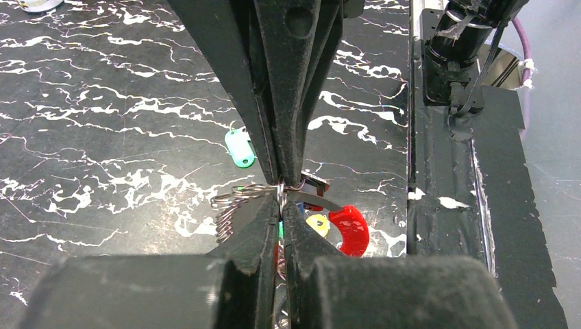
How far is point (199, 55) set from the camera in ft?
1.334

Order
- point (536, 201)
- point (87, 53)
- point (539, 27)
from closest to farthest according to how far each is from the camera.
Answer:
1. point (536, 201)
2. point (87, 53)
3. point (539, 27)

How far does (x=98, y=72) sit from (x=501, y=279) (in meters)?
0.508

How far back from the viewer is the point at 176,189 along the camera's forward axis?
29.9cm

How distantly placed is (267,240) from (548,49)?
0.540m

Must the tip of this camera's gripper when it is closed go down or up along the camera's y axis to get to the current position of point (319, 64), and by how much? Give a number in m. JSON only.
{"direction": "up", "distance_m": 0.064}

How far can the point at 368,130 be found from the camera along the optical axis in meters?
0.340

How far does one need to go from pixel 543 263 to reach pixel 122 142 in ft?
1.425

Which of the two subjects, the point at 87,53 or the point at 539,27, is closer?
the point at 87,53

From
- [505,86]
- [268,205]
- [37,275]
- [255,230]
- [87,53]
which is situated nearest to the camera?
[255,230]

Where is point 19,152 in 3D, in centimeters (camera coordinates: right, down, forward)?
(-29.2, -1.6, 32.2)

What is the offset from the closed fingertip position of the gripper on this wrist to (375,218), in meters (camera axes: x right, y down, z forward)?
(0.090, 0.031, 0.136)

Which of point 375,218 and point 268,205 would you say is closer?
point 268,205

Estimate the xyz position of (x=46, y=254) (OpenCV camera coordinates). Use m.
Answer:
(-0.215, 0.079, 0.264)

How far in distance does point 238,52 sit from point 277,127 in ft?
0.103

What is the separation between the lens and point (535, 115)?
354 mm

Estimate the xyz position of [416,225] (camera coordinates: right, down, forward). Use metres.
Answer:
(0.127, 0.056, 0.285)

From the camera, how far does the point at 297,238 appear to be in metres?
0.089

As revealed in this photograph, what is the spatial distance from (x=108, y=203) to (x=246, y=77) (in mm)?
260

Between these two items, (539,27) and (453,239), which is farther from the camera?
(539,27)

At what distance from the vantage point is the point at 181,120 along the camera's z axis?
0.346 m

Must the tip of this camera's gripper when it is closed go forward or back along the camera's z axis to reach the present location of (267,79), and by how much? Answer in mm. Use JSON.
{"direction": "back", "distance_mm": 45}

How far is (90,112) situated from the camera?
0.352 metres

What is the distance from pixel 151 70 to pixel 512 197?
44.7 centimetres

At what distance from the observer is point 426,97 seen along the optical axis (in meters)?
0.364

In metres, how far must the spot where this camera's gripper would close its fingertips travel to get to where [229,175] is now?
0.168

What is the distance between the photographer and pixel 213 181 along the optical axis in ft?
1.000
